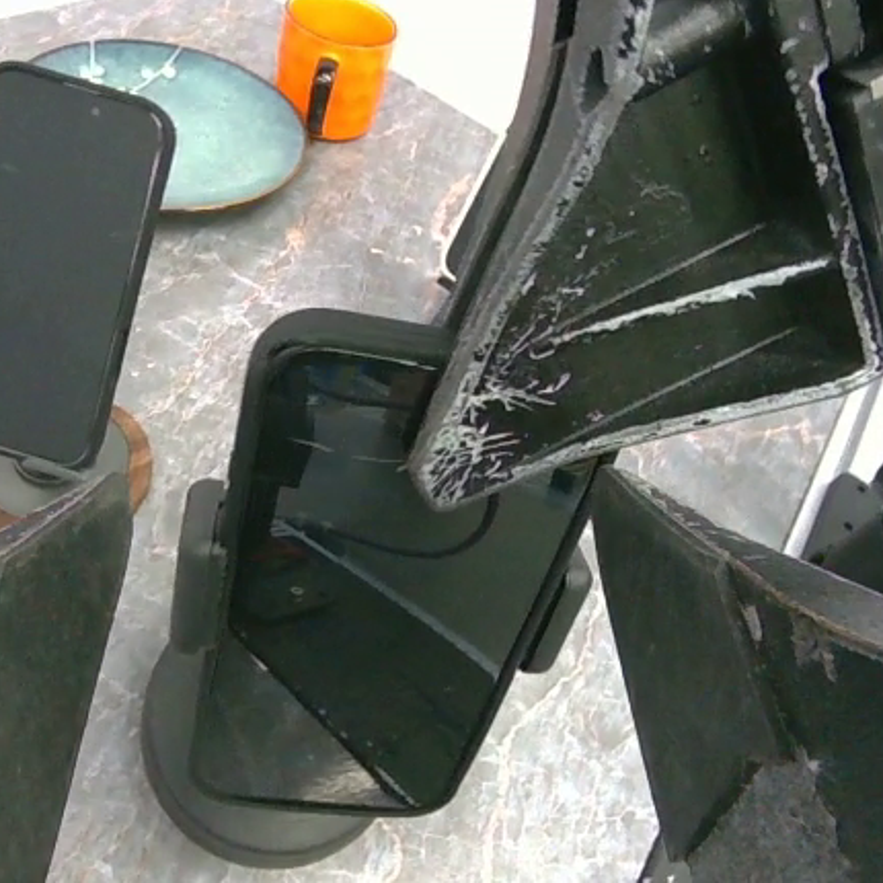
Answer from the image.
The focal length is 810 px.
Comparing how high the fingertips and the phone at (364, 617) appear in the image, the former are higher.
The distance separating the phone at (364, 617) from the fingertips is 4.1 cm.
